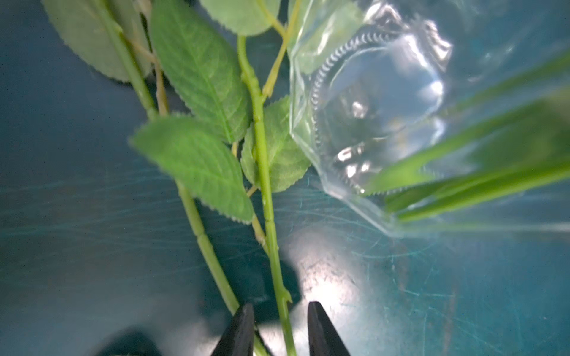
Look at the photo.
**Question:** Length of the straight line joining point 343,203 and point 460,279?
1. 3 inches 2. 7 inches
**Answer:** 1. 3 inches

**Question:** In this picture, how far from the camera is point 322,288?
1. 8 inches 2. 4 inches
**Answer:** 2. 4 inches

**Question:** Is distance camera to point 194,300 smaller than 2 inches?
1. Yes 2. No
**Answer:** 2. No

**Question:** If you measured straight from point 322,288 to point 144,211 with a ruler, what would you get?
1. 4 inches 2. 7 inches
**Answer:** 1. 4 inches

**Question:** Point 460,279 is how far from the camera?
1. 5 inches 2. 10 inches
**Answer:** 1. 5 inches

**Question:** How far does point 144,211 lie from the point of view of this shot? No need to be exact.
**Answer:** 4 inches

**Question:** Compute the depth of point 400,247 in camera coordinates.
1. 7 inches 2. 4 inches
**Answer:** 2. 4 inches

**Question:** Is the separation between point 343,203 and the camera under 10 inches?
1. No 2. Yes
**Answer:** 2. Yes

